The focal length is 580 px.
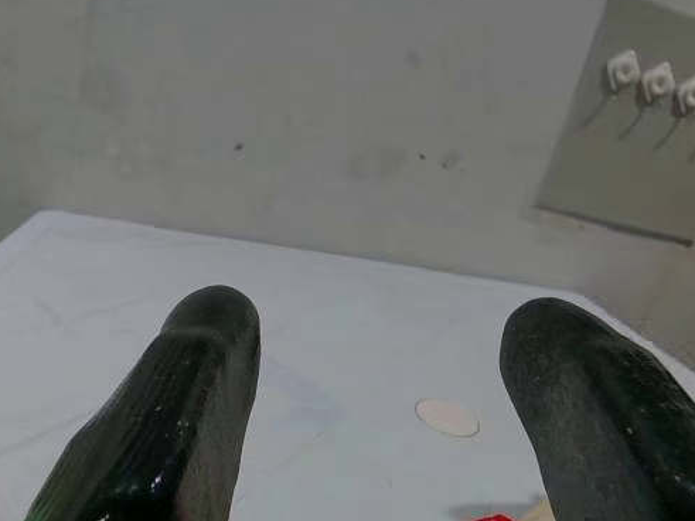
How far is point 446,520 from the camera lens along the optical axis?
1.077ft

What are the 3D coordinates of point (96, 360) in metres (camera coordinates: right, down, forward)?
(-0.179, 0.071, 0.405)

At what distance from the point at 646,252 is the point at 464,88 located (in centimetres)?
40.2

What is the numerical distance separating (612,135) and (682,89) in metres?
0.123

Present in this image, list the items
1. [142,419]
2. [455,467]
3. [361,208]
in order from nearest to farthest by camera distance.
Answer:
1. [142,419]
2. [455,467]
3. [361,208]

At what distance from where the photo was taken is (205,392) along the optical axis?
0.221 feet

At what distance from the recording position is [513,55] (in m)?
0.814

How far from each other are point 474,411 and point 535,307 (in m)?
0.384

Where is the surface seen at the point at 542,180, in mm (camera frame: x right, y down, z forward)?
(292, -119, 861)

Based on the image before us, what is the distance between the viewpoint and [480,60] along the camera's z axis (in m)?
0.814

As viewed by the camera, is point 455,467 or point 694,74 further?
point 694,74

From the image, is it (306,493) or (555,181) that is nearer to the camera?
(306,493)

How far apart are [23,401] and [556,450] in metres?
0.348

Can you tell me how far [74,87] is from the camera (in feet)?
2.308

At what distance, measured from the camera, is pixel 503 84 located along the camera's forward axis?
2.697 feet

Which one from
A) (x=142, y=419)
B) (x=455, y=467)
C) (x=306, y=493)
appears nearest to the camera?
(x=142, y=419)

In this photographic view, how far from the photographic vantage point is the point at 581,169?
0.863 m

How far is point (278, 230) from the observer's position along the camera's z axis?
2.751 feet

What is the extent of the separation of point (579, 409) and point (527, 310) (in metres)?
0.029

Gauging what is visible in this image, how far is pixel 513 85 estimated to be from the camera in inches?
32.40

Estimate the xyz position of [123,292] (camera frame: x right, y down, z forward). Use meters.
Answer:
(-0.207, 0.030, 0.528)

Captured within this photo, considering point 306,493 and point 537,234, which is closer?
point 306,493
